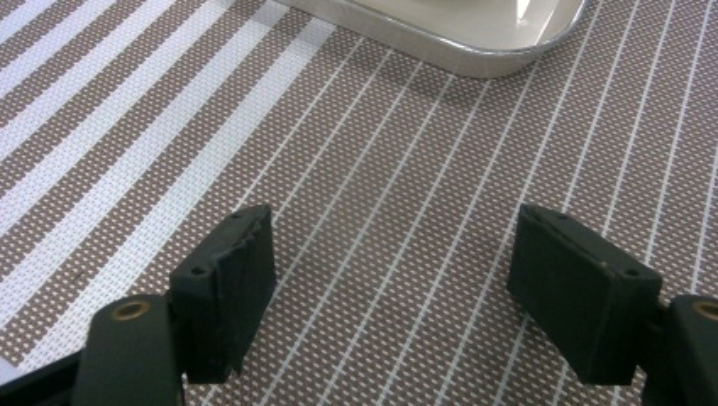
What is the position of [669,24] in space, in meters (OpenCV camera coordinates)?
(0.124, -0.072, 0.146)

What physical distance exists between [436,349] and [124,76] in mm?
145

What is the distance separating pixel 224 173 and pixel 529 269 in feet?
0.31

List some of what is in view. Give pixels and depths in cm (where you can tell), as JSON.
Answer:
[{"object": "square plate", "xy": [458, 32]}, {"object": "mat", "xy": [339, 170], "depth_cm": 12.0}]

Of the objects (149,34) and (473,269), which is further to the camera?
(149,34)

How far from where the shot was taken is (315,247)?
0.358ft

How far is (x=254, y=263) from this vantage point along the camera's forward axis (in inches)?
3.05

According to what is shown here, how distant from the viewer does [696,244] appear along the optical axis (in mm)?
110

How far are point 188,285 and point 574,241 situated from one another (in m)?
0.07

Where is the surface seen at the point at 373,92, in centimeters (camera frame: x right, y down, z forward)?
(0.5, -4.0, 13.2)

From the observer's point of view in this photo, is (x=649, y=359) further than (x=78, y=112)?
No

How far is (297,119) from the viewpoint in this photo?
0.13m

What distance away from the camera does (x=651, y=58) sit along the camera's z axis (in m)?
0.14

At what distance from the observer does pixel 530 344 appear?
0.322 feet

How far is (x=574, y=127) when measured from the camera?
127mm

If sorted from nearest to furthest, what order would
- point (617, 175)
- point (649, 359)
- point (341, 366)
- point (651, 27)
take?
point (649, 359), point (341, 366), point (617, 175), point (651, 27)

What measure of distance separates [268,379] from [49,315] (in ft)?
0.21

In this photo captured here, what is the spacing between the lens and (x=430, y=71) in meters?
0.14
